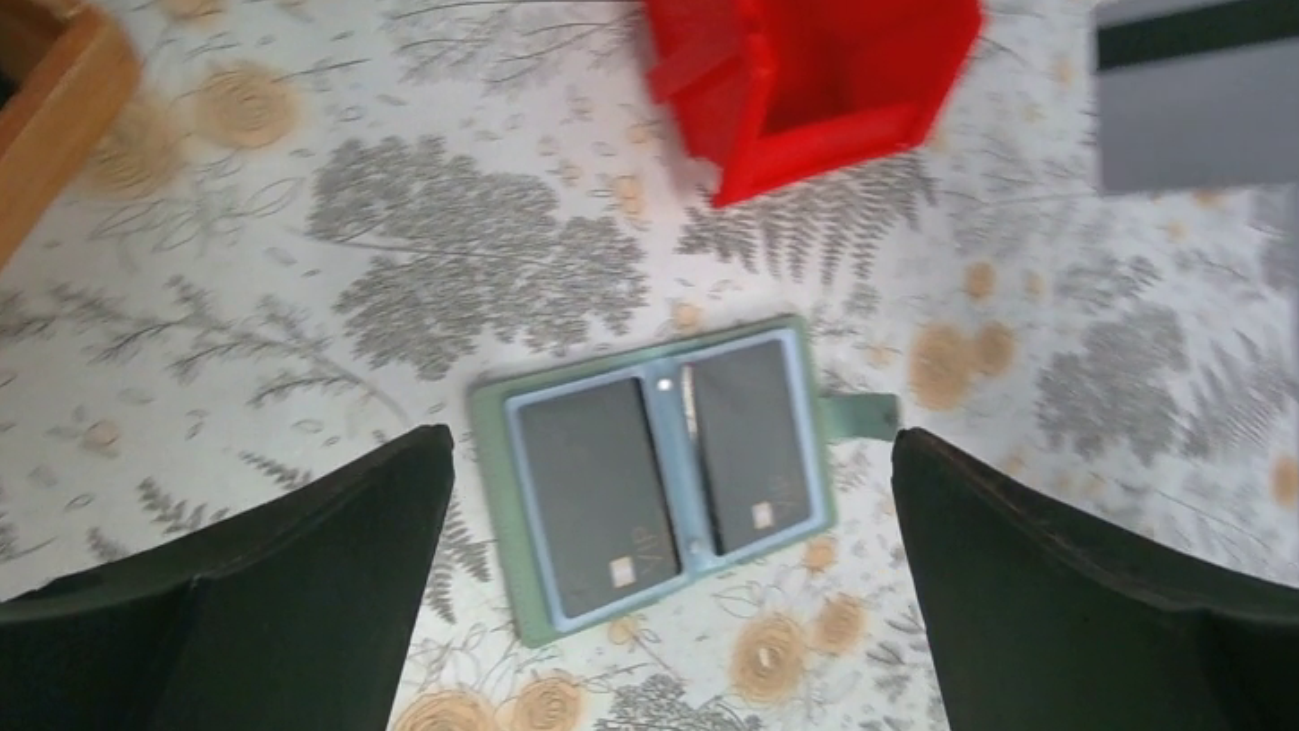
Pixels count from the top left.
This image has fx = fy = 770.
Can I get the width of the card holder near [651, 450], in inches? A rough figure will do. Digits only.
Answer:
4
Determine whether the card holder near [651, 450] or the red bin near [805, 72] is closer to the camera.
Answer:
card holder
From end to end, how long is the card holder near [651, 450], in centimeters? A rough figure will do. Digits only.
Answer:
17
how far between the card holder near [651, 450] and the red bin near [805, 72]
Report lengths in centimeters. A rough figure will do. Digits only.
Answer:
19
